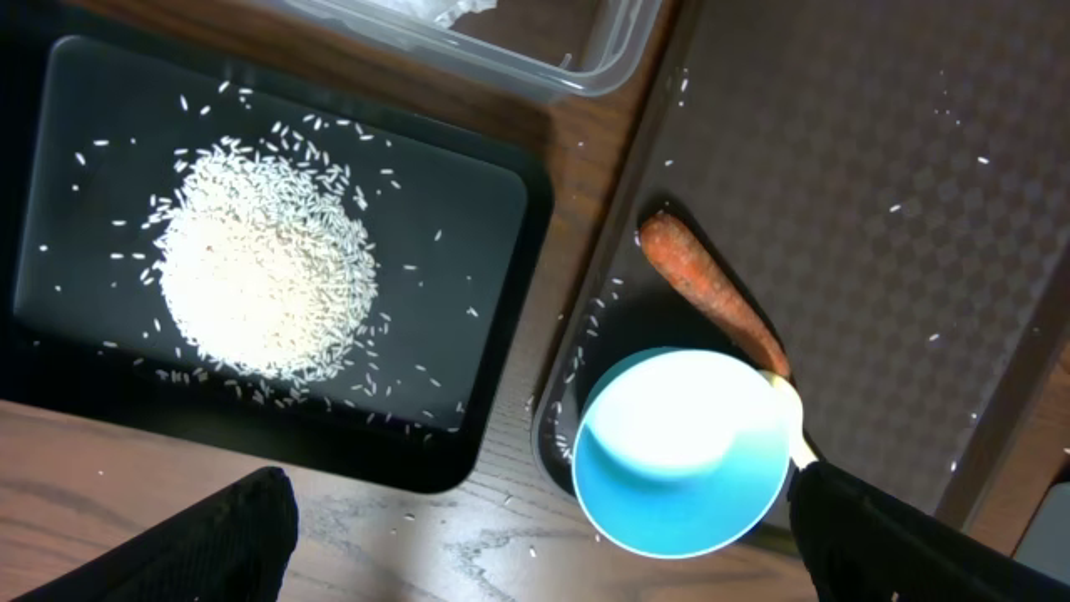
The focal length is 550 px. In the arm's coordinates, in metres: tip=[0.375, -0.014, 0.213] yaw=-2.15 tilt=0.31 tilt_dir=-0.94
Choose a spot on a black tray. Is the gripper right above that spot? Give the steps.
Black tray: at (97, 77)
Spot straight below the gripper: (494, 298)
Offset right in the image ~ -0.199 m
Offset up in the image ~ 0.115 m
Image right, in the arm's axes = (cos(yaw), sin(yaw)) = (cos(-2.15), sin(-2.15)) = (-0.547, -0.837)
Image up, in the arm's axes = (-sin(yaw), cos(yaw)) = (0.837, -0.547)
Move = offset right * image right + offset up * image up = -0.199 * (-0.547, -0.837) + 0.115 * (0.837, -0.547) = (0.205, 0.104) m
New position = tip + move = (0.375, -0.014) + (0.205, 0.104) = (0.580, 0.090) m
Distance to move = sqrt(0.205**2 + 0.104**2) = 0.230 m
Lined up (within 0.02 m)? 0.230 >= 0.02, so no
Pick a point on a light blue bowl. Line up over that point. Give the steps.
Light blue bowl: at (677, 462)
Spot straight below the gripper: (494, 298)
Offset right in the image ~ 0.111 m
Offset up in the image ~ -0.103 m
Image right, in the arm's axes = (cos(yaw), sin(yaw)) = (cos(-2.15), sin(-2.15)) = (-0.547, -0.837)
Image up, in the arm's axes = (-sin(yaw), cos(yaw)) = (0.837, -0.547)
Move = offset right * image right + offset up * image up = 0.111 * (-0.547, -0.837) + (-0.103) * (0.837, -0.547) = (-0.147, -0.037) m
New position = tip + move = (0.375, -0.014) + (-0.147, -0.037) = (0.228, -0.051) m
Distance to move = sqrt((-0.147)**2 + (-0.037)**2) = 0.152 m
Lined up before moving (within 0.02 m)? 0.152 >= 0.02, so no
